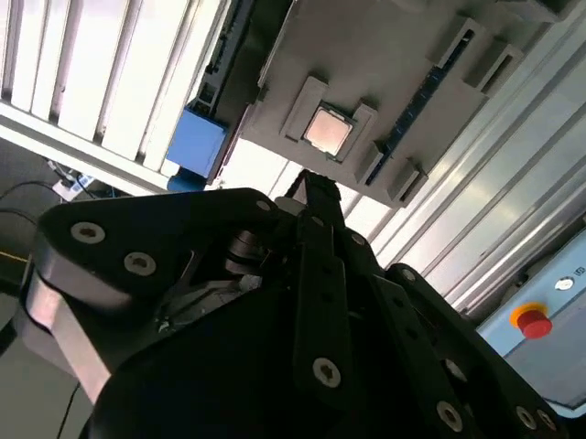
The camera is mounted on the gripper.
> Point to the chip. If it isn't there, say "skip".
(328, 129)
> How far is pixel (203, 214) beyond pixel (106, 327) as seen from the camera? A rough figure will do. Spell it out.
Three centimetres.
